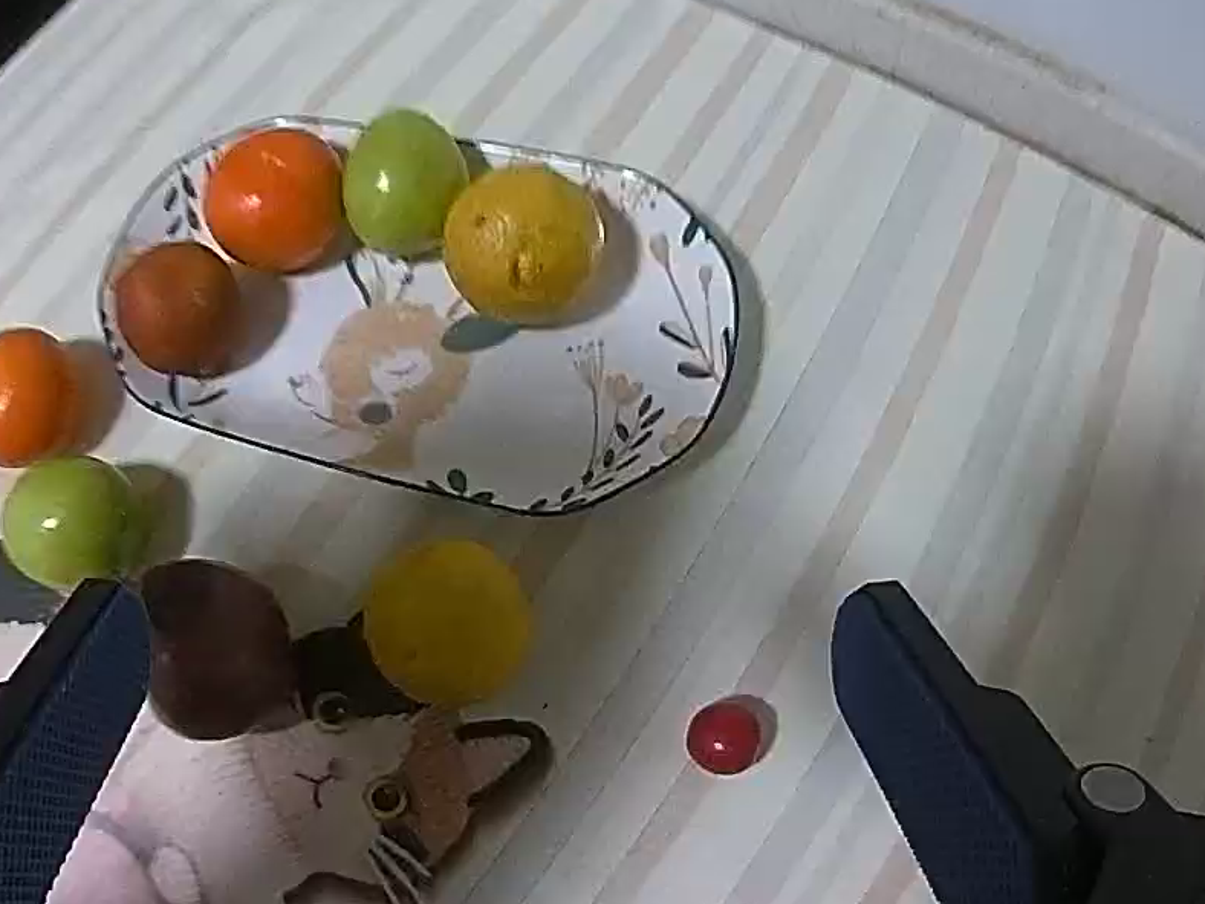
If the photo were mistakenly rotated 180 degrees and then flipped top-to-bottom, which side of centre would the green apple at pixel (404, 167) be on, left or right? right
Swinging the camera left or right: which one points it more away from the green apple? right
